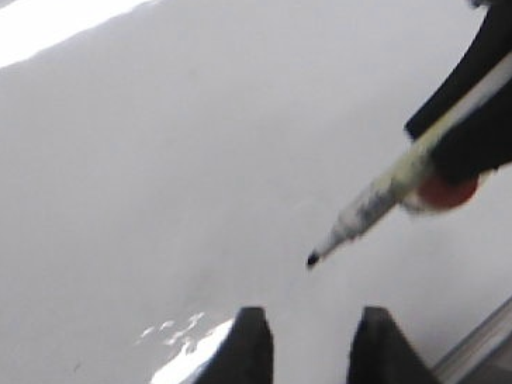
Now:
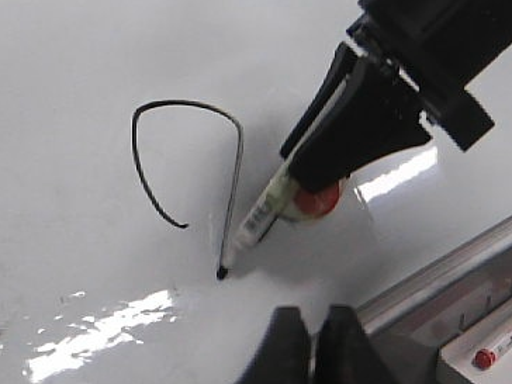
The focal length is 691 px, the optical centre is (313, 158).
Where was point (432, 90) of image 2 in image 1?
moved
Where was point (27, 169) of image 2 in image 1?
[115, 292]
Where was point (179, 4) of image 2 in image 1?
[224, 105]
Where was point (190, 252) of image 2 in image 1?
hidden
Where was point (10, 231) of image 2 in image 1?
[110, 353]
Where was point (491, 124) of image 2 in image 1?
moved
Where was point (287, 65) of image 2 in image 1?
[332, 139]
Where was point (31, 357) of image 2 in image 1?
out of view
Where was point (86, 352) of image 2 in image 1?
out of view
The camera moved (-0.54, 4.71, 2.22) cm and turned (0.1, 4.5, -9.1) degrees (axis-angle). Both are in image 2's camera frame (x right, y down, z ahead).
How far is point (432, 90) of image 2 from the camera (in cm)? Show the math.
Match in image 1: it moved, so can't triangulate
Depth by eye ≈ 33.0 cm
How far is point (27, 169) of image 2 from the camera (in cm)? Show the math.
Match in image 1: (115, 292)
Lens distortion: small
Without the rotation = (115, 292) rotated by (-0.1, -4.5, 9.1) degrees = (35, 259)
Disparity in y = 259 − 169 = 90 px
Pixels from centre = 259 − 158 = 101 px
Depth = (focal length × move down − pixels from centre × move ahead) / disparity = (691 × 4.71 − 101 × 2.22) / 90 = (3254.61 − 224.22) / 90 = 3030.39 / 90 = 33.7 cm
